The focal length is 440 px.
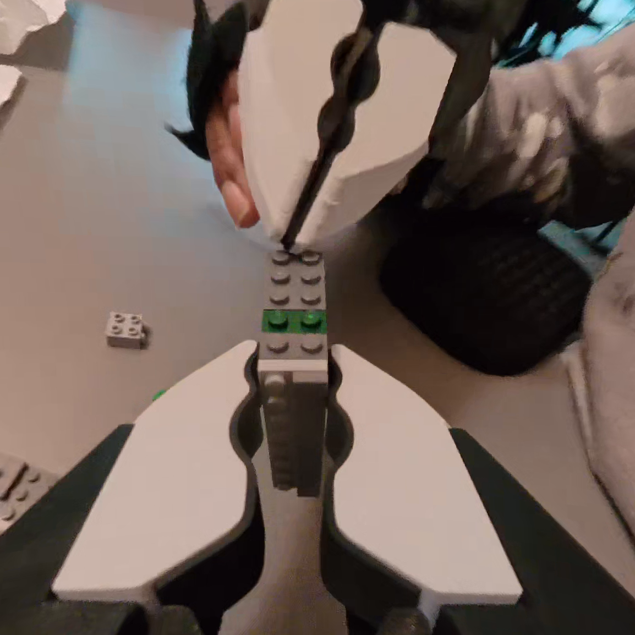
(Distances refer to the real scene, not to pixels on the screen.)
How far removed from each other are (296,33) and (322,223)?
0.054 meters

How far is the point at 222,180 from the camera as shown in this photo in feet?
0.648

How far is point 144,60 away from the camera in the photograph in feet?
1.510

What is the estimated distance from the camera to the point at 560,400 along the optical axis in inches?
11.36

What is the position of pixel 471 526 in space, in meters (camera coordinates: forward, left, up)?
(0.070, -0.025, -0.035)

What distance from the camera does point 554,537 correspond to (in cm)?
6.8

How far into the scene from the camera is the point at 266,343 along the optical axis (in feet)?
0.346

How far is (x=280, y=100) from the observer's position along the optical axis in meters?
0.126

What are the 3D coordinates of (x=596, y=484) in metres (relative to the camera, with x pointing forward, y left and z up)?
(0.248, -0.158, -0.097)

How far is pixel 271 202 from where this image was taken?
0.123 meters

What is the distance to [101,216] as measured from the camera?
0.949ft

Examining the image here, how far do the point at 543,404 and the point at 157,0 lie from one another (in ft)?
2.108

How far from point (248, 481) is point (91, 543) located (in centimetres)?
2.7

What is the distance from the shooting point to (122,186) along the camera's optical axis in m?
0.316

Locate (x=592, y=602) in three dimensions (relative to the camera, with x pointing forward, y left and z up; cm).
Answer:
(5.9, -3.9, -4.1)
